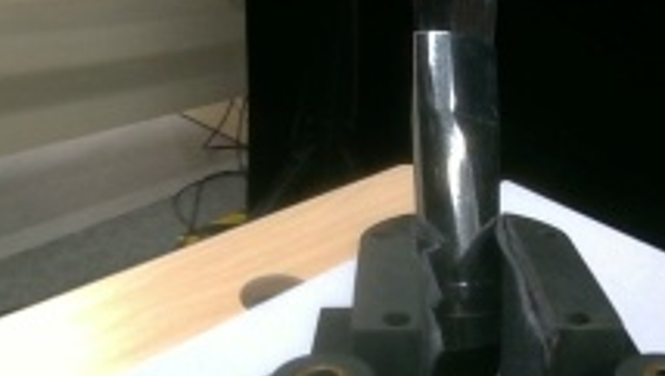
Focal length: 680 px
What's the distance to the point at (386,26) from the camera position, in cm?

Somewhere near 133.3 cm.

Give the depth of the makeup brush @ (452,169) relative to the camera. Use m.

I'd estimate 0.088 m.

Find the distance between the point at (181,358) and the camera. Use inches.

I'd say 13.8 in.

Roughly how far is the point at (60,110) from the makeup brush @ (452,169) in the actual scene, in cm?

151.5 cm

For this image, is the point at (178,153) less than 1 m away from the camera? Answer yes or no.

No

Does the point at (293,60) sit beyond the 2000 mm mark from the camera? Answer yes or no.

No

